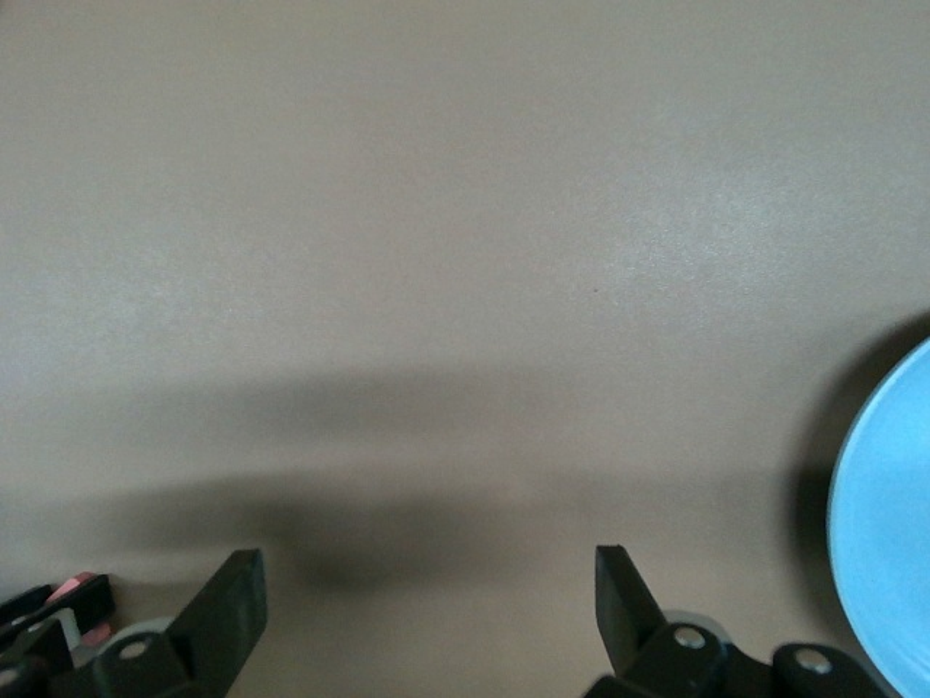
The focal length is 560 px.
**Question:** How far in front of the tool tip does the blue plate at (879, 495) sit along the approach axis, ignoring sideways offset?
[A] 74 mm
[B] 150 mm
**Answer:** A

**Question:** How much do the fingers need to go left or right to get in line with the blue plate?
[A] 189 mm left
[B] 189 mm right
**Answer:** B

